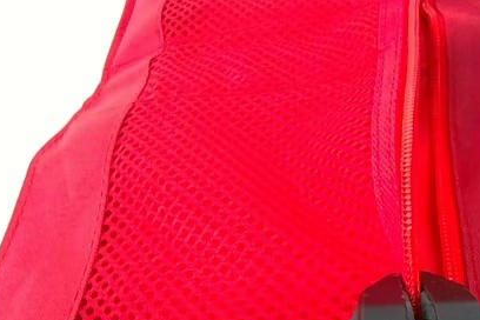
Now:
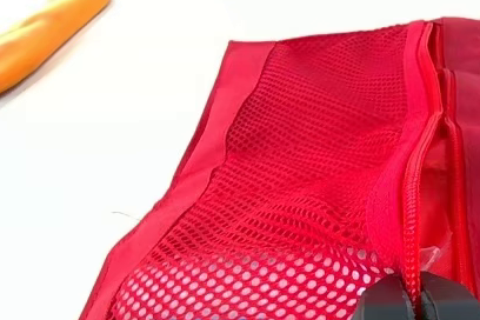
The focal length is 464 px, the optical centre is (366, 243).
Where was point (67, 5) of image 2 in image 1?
out of view
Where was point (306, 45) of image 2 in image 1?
out of view
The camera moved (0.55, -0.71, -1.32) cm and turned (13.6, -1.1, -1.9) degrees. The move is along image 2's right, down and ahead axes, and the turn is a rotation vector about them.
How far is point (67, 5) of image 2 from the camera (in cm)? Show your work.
In image 1: out of view, so can't triangulate
Depth by eye ~ 45.9 cm
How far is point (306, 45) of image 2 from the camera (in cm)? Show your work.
In image 1: out of view, so can't triangulate
Depth by eye ~ 24.5 cm
